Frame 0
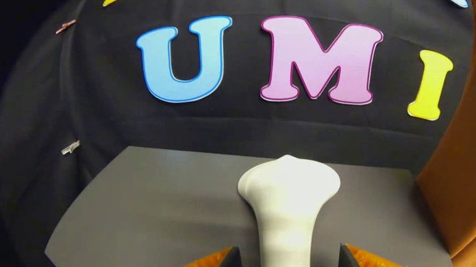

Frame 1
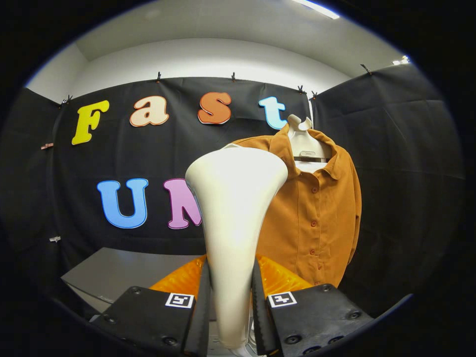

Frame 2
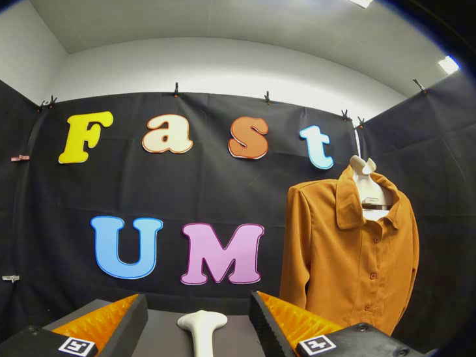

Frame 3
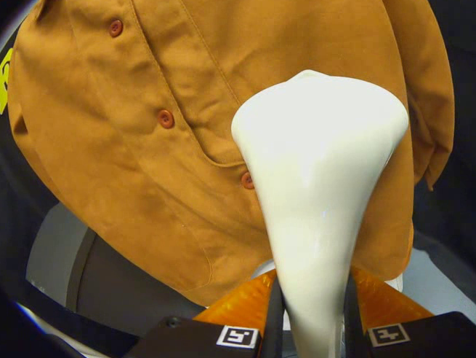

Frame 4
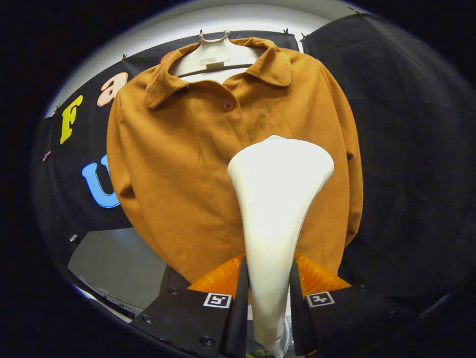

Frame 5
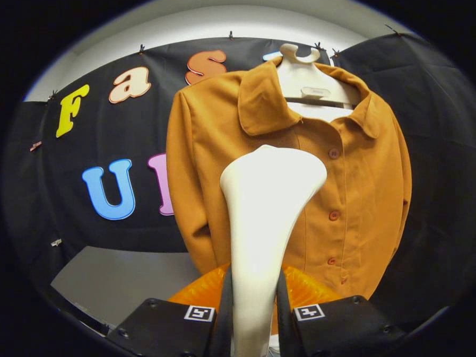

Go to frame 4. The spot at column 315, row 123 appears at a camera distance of 21.1cm.
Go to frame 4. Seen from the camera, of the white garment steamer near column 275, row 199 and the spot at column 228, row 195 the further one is the spot at column 228, row 195.
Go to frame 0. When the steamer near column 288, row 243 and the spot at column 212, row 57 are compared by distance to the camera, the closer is the steamer near column 288, row 243.
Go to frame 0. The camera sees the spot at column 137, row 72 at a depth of 64.9cm.
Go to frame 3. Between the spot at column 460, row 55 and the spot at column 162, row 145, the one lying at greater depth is the spot at column 460, row 55.
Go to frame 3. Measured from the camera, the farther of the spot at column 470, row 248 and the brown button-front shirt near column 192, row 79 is the spot at column 470, row 248.
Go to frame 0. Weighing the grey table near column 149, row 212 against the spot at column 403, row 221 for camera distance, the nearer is the spot at column 403, row 221.
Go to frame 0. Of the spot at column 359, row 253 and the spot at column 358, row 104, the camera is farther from the spot at column 358, row 104.
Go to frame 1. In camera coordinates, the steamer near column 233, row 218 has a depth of 11.5cm.
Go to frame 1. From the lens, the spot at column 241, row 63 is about 98.9cm away.
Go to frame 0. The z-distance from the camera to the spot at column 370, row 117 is 59.2cm.
